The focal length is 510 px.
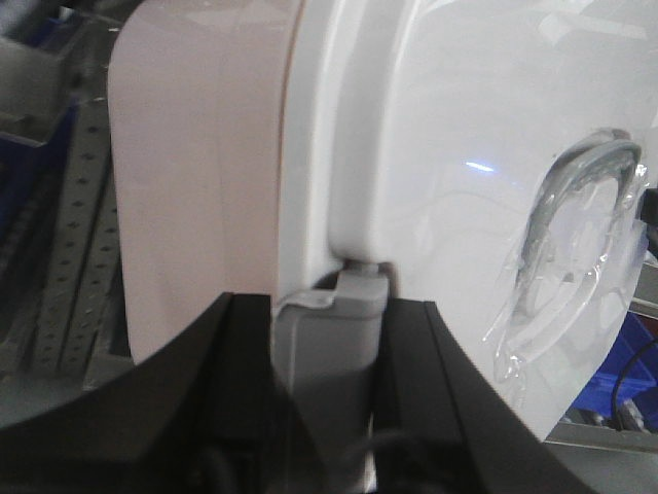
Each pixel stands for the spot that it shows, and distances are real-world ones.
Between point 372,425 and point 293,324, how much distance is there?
0.026 meters

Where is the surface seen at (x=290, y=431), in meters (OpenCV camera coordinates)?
(-0.005, 0.041, 0.101)

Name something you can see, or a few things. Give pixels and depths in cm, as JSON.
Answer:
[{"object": "white bin", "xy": [453, 153], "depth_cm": 13.0}, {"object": "grey latch", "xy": [330, 345], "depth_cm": 9.8}]

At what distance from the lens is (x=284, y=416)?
0.326ft

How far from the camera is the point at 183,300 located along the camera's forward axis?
15.8 cm

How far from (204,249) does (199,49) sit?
52 millimetres

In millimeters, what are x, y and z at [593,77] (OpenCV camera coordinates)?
(101, -53, 186)

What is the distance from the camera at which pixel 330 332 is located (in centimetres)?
9.8

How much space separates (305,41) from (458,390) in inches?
2.76

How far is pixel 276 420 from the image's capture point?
97mm

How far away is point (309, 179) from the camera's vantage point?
0.107 m

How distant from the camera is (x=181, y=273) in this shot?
0.502ft

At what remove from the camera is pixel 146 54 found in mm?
144

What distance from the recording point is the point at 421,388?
0.268ft

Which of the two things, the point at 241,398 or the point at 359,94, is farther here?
the point at 359,94

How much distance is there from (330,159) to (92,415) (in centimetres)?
6.5

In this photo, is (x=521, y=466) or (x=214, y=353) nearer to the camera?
(x=521, y=466)

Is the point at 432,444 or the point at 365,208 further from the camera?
the point at 365,208
